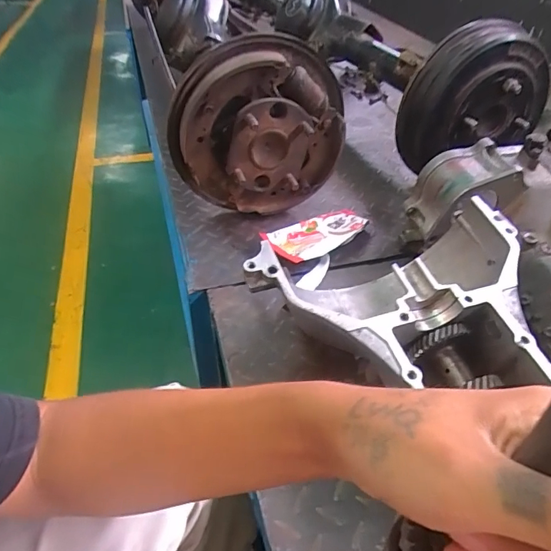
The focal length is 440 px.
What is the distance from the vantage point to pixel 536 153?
57.9 centimetres

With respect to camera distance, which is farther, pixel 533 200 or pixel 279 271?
pixel 533 200

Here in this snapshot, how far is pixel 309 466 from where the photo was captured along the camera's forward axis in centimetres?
22.8

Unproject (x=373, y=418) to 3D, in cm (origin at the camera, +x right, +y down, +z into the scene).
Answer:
(4.1, 6.0, 18.7)

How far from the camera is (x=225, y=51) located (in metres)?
0.597

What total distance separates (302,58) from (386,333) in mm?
445

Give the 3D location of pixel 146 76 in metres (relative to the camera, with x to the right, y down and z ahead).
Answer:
(-0.711, -1.100, 2.410)

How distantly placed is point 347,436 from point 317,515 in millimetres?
249

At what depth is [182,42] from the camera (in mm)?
1226

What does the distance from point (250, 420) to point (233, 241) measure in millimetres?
476

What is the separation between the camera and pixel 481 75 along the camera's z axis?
68.4cm

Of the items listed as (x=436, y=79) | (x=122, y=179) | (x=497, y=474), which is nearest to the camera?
(x=497, y=474)

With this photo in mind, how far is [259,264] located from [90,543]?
0.278 meters

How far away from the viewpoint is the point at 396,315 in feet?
1.350

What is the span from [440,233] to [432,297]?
18.5 cm

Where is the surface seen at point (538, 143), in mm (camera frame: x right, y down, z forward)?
(345, -173, 576)

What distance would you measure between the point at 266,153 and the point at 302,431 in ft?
1.646

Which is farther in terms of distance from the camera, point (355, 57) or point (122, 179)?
point (122, 179)

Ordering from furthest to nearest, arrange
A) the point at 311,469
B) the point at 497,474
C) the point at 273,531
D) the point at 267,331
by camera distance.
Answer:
the point at 267,331, the point at 273,531, the point at 311,469, the point at 497,474

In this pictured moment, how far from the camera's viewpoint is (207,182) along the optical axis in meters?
0.696

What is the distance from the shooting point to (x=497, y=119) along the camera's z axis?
29.50 inches

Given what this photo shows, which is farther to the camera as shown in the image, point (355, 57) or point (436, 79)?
point (355, 57)

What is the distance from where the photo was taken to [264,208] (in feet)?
2.420
